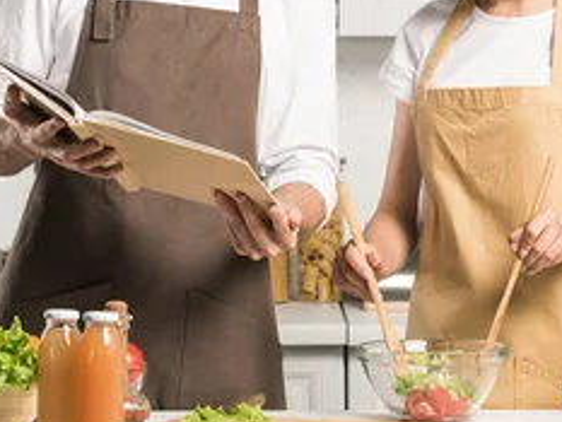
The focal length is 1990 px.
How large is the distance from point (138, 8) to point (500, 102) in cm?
58

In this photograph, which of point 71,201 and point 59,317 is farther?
point 71,201

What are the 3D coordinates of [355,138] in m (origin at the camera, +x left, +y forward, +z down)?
(-0.18, 4.79, -0.17)

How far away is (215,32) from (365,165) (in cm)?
171

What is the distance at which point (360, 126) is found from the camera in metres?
4.79

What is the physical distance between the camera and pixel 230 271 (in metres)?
3.17

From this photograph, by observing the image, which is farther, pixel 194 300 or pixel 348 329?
pixel 348 329

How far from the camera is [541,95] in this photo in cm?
308

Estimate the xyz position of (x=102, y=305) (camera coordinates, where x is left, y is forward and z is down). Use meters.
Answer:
(0.28, 3.12, 0.15)

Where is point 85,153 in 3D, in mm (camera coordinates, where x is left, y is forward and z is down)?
(268, 2733, -79)

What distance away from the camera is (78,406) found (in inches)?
95.7

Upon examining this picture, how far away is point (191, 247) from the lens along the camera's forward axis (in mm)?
3134

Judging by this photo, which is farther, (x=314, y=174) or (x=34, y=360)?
(x=314, y=174)

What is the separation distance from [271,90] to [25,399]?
0.84 meters

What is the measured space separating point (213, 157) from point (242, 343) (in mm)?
732

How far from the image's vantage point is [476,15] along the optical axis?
317 cm

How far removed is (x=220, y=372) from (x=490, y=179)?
0.53 meters

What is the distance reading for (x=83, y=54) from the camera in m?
3.09

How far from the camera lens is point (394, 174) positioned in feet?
10.7

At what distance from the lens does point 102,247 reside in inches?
123

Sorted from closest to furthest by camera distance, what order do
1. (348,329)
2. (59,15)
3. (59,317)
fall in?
(59,317), (59,15), (348,329)

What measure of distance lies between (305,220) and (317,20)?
0.36 meters

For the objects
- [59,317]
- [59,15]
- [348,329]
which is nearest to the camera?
[59,317]
